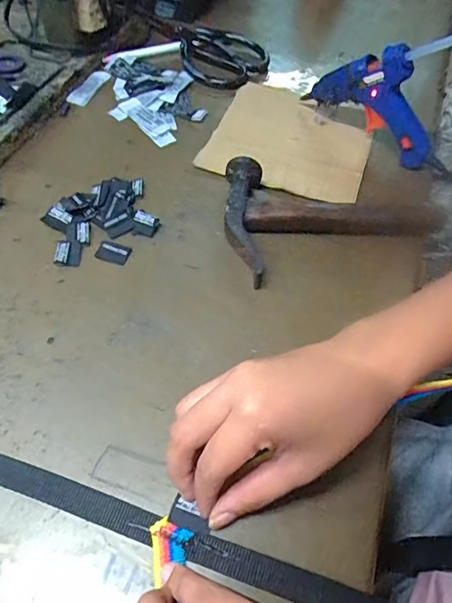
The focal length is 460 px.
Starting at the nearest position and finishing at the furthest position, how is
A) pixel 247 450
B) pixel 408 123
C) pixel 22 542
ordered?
pixel 247 450 < pixel 22 542 < pixel 408 123

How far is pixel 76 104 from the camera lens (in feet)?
1.612

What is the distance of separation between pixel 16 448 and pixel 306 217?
0.272 meters

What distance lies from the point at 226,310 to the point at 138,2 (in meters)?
0.487

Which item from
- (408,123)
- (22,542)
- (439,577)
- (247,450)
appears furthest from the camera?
(408,123)

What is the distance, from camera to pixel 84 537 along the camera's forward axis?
0.253m

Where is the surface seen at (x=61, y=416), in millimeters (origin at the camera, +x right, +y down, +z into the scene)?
(-106, 74, 294)

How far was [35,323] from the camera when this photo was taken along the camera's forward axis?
33.3 cm

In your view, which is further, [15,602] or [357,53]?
[357,53]

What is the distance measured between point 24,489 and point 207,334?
0.153 meters

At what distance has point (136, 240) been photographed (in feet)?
1.256

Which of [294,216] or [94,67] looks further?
[94,67]

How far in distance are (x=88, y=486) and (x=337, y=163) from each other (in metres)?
0.365

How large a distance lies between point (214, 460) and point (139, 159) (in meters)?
0.320

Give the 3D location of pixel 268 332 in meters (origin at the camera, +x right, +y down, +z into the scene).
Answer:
(0.032, 0.023, 0.347)

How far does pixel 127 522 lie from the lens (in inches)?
10.21

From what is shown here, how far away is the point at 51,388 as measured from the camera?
0.304m

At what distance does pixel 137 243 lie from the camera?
0.381m

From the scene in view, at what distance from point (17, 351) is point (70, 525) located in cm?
12.4

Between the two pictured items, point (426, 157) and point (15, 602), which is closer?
point (15, 602)

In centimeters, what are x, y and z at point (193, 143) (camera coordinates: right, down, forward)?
(-3.2, -16.0, 46.2)

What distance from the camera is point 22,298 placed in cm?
34.6

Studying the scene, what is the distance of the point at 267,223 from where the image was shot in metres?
0.381
